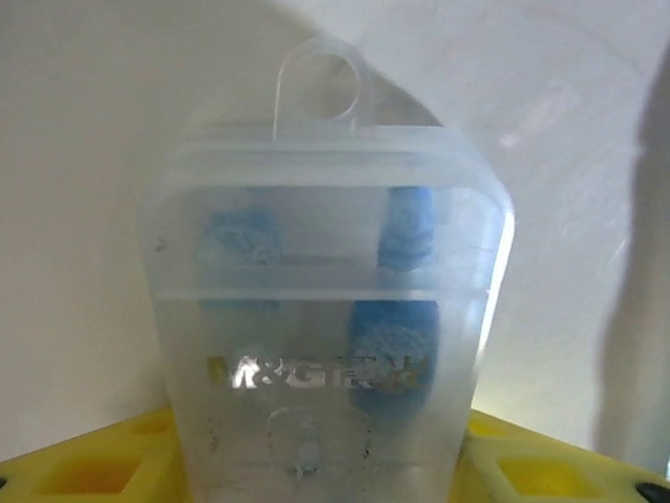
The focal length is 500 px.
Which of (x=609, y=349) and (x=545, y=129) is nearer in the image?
(x=545, y=129)

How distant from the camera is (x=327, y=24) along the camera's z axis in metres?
0.061

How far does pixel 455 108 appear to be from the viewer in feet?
0.217

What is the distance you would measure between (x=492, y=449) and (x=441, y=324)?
0.024 m

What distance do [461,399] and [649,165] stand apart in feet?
0.139

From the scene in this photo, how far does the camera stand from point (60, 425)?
0.094m

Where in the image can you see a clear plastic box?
(322, 300)

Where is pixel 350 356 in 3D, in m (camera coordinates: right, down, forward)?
(0.002, 0.014, 0.065)

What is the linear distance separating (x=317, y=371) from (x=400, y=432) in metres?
0.016

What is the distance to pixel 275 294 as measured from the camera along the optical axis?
6.1cm

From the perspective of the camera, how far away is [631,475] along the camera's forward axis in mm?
68

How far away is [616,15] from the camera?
2.36 inches

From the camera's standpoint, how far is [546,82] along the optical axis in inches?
2.52

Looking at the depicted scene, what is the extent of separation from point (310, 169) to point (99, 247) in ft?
0.124

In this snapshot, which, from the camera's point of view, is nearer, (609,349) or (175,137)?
(175,137)

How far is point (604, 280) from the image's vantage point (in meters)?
0.081

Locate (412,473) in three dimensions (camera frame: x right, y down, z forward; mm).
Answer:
(11, 33, 75)
